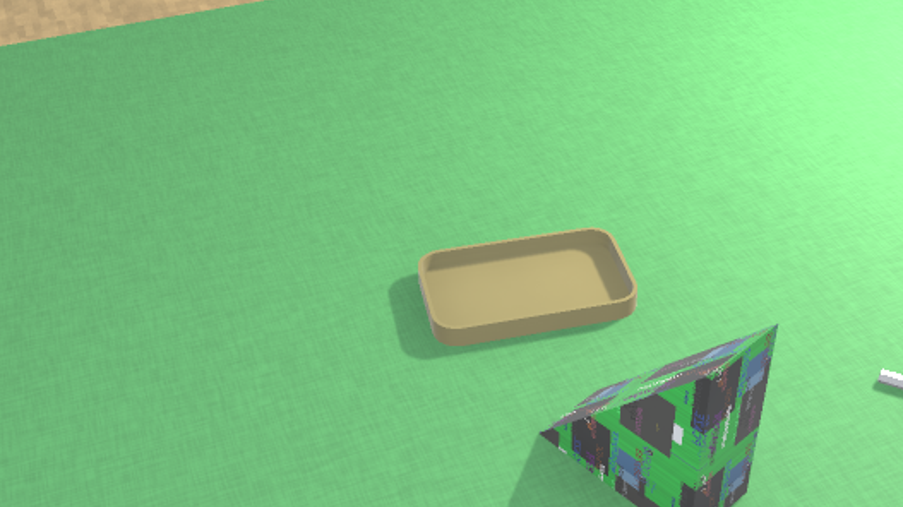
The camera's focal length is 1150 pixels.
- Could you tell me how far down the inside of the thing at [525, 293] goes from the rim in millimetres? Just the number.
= 12
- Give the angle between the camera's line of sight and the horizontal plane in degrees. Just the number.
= 38
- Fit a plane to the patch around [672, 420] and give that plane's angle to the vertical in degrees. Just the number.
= 0
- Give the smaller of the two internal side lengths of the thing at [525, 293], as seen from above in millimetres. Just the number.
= 77
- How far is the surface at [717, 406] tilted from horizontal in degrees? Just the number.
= 90
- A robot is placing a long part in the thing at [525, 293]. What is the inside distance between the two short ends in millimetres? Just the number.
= 132
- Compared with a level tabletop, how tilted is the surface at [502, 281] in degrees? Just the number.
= 0
